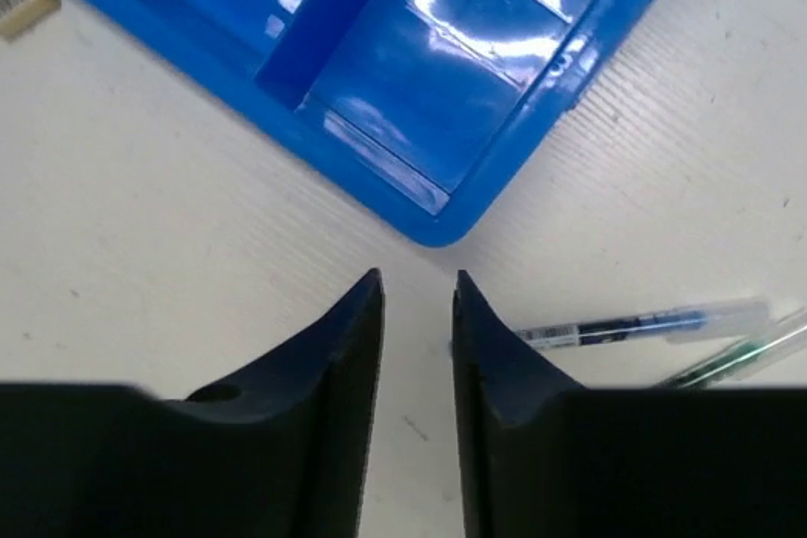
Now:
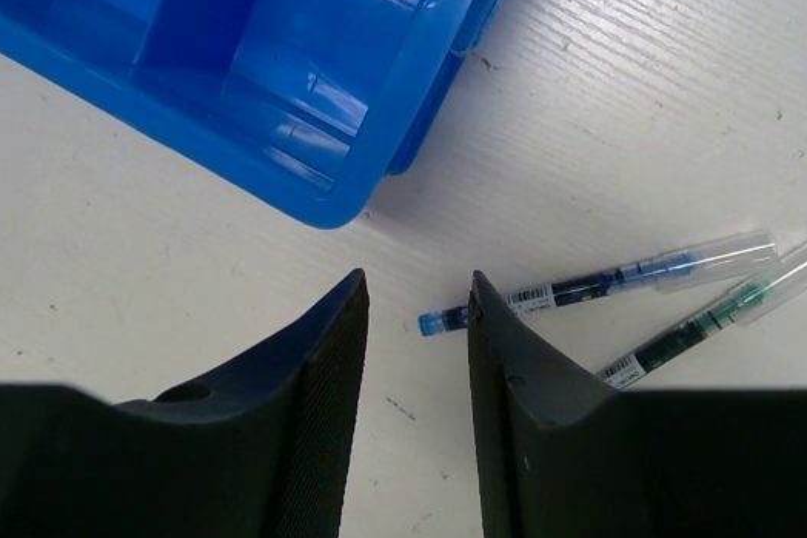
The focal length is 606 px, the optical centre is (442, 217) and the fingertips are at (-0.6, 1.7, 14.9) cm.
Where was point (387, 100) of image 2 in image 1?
[504, 144]
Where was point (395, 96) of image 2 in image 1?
[514, 141]
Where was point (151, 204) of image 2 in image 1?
[202, 205]
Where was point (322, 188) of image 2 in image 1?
[428, 211]
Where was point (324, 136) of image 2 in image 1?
[395, 165]
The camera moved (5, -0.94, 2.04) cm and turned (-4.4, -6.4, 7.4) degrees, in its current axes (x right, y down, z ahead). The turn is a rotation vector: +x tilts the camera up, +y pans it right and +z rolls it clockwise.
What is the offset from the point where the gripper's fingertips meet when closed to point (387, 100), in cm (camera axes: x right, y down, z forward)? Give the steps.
In image 1: (504, 144)
Lens distortion: small
Without the rotation = (504, 144) rotated by (4.4, 6.4, -7.4) degrees = (561, 83)
Parallax in x = 561 - 387 = 174 px
Pixels from centre = 561 - 442 = 119 px
Depth = (focal length * move right - pixels from centre * move ahead) / parallax = (606 * 5 - 119 * 2.04) / 174 = (3030 - 242.76) / 174 = 2787.24 / 174 = 16.0 cm
Right of the camera = (x - centre x) * depth / focal length = (387 - 442) * 16.0 / 606 = -1.5 cm
Down from the camera = (y - centre y) * depth / focal length = (100 - 217) * 16.0 / 606 = -3.1 cm
From the fingertips = (right, down, depth) - fingertips = (-1.5, -3.1, 16.0) - (-0.6, 1.7, 14.9) = (-0.9, -4.8, 1.1) cm
Between the fingers? no
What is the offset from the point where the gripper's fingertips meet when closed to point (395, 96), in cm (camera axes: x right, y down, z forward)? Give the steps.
In image 1: (514, 141)
Lens distortion: small
Without the rotation = (514, 141) rotated by (4.4, 6.4, -7.4) degrees = (571, 78)
Parallax in x = 571 - 395 = 176 px
Pixels from centre = 571 - 442 = 129 px
Depth = (focal length * move right - pixels from centre * move ahead) / parallax = (606 * 5 - 129 * 2.04) / 176 = (3030 - 263.16) / 176 = 2766.84 / 176 = 15.7 cm
Right of the camera = (x - centre x) * depth / focal length = (395 - 442) * 15.7 / 606 = -1.2 cm
Down from the camera = (y - centre y) * depth / focal length = (96 - 217) * 15.7 / 606 = -3.1 cm
From the fingertips = (right, down, depth) - fingertips = (-1.2, -3.1, 15.7) - (-0.6, 1.7, 14.9) = (-0.6, -4.8, 0.8) cm
Between the fingers? no
